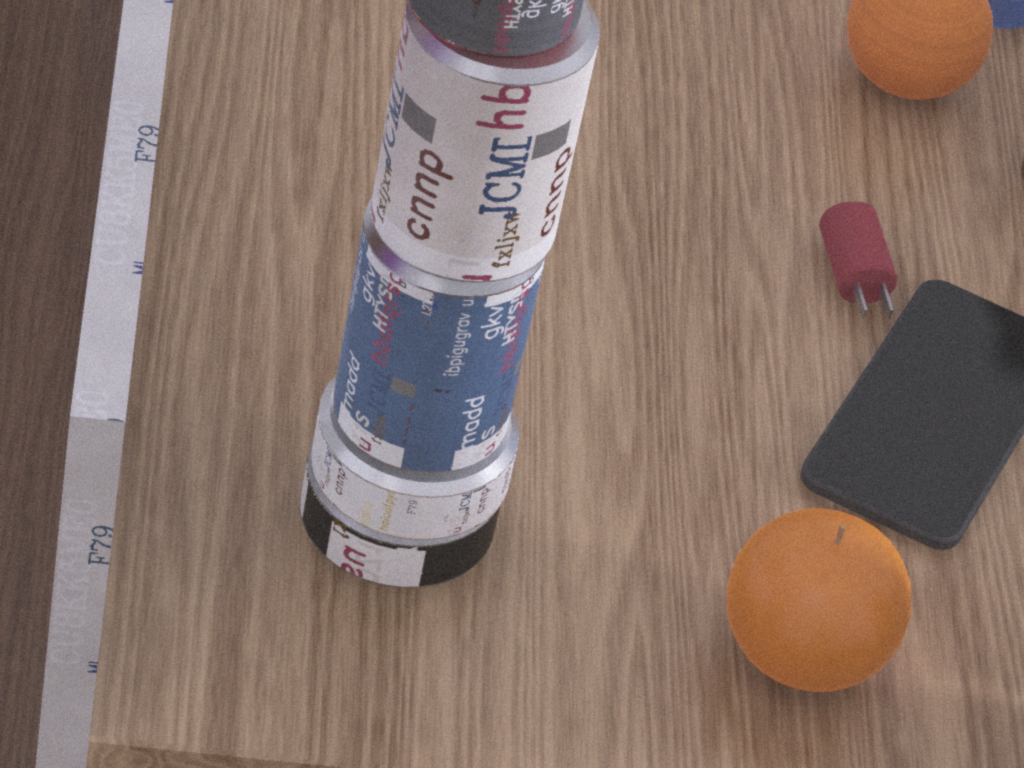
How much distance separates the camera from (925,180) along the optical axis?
69.53 inches

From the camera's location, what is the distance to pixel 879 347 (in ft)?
5.465

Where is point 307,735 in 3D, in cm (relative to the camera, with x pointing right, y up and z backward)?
(-8.3, -14.3, -145.9)

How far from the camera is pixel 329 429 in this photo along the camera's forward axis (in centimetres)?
148.7

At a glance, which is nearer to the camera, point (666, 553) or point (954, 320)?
point (666, 553)

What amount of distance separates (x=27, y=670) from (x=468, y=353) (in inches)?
42.33

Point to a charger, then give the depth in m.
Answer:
(858,254), 1.682 m

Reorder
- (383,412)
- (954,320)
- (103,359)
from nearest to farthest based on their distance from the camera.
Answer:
(103,359) < (383,412) < (954,320)

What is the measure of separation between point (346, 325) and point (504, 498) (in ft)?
0.487

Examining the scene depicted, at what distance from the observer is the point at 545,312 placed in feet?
5.437

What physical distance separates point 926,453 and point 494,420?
0.248 meters

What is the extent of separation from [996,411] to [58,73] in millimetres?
1379

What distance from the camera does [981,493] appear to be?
1607 mm

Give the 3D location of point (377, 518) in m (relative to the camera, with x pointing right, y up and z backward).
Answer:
(-0.056, -0.056, -1.485)

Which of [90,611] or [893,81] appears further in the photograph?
[893,81]

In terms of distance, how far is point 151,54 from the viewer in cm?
144.3

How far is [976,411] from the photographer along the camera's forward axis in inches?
64.70

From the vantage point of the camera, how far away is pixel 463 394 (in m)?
1.440

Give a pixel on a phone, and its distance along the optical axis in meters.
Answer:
(928, 418), 1.635 meters
